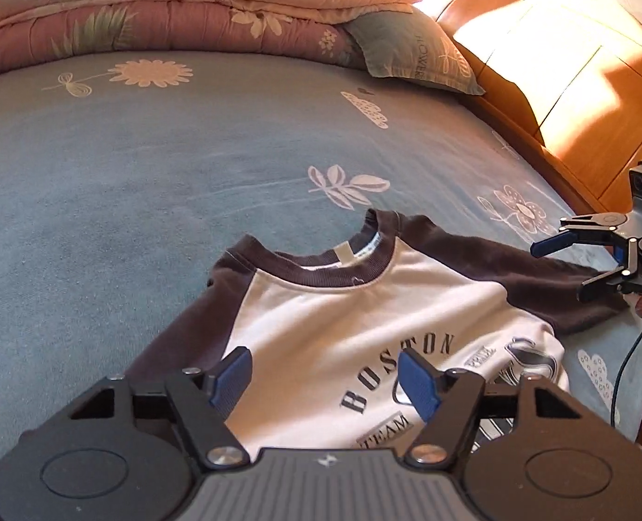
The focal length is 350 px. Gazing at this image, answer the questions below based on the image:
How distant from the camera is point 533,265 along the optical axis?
0.422 m

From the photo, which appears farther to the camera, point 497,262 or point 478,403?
point 497,262

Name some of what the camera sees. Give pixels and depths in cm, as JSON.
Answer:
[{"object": "blue flowered bed sheet", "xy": [144, 168], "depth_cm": 31.2}, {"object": "sunlit wooden headboard", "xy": [585, 75], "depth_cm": 64.0}, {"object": "white sweatshirt", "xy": [330, 311], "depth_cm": 26.6}, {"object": "grey-green pillow", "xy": [414, 53], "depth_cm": 72.0}, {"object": "folded pink floral quilt", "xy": [144, 20], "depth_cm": 47.7}]

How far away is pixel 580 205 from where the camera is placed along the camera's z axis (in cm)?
72.4

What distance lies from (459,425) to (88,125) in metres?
0.457

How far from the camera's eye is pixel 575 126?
2.283 ft

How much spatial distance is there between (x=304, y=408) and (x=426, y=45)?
876mm

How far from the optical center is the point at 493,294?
1.094 feet

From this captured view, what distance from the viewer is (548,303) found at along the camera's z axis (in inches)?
15.51

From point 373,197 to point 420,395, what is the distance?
1.061 ft

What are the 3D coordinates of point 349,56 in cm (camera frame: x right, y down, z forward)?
(6.8, -51.0, 75.5)

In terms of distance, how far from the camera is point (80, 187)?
267 mm

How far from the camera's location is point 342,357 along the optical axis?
25.1 cm

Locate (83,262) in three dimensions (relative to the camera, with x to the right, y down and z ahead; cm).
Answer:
(-18.5, 0.0, 22.3)

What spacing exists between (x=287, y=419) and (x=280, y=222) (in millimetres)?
187

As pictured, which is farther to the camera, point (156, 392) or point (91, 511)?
point (156, 392)

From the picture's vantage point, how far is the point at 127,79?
0.424 meters

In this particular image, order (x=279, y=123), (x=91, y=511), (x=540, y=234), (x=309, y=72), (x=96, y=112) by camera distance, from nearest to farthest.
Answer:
(x=91, y=511) < (x=96, y=112) < (x=279, y=123) < (x=540, y=234) < (x=309, y=72)
